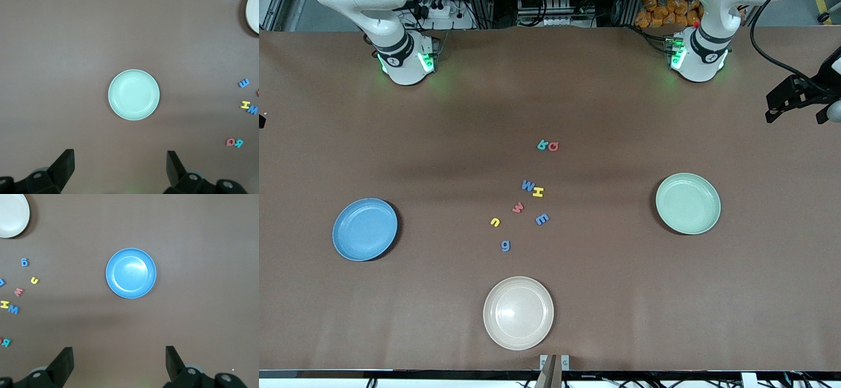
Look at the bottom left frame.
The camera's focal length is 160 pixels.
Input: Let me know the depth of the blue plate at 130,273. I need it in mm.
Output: 631mm or so.
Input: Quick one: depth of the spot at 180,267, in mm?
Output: 631mm or so.
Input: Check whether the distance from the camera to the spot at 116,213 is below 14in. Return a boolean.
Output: False
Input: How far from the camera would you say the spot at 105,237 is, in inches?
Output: Its depth is about 24in.
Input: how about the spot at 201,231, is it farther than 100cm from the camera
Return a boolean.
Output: False
